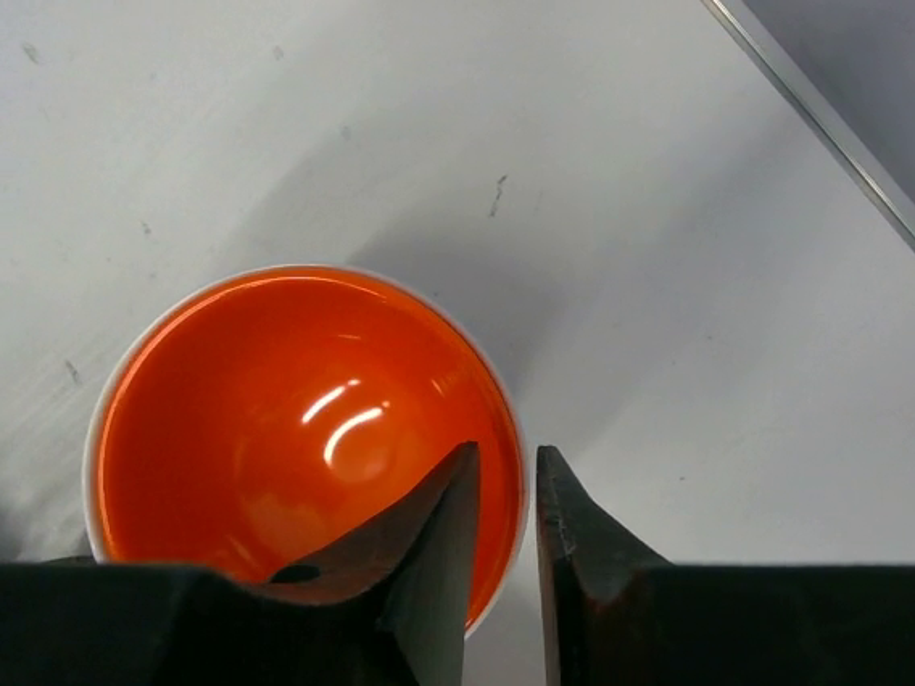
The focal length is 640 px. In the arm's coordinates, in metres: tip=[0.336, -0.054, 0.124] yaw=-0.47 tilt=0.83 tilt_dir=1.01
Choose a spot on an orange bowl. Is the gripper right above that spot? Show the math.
Orange bowl: pixel (292, 398)
Where the gripper would land: (502, 450)
Gap right in the picture ≈ -0.063 m
Gap up in the picture ≈ 0.012 m
Picture right, in the arm's axes = (cos(yaw), sin(yaw)) = (cos(-0.47), sin(-0.47)) = (0.892, -0.453)
Picture up, in the arm's axes = (-sin(yaw), cos(yaw)) = (0.453, 0.892)
Move = gap right × picture right + gap up × picture up = -0.063 × (0.892, -0.453) + 0.012 × (0.453, 0.892) = (-0.051, 0.039) m
Goal = tip + move = (0.336, -0.054) + (-0.051, 0.039) = (0.285, -0.015) m
Distance to move = √((-0.051)² + 0.039²) = 0.064 m
Lined up (within 0.02 m)? 0.064 ≥ 0.02, so no
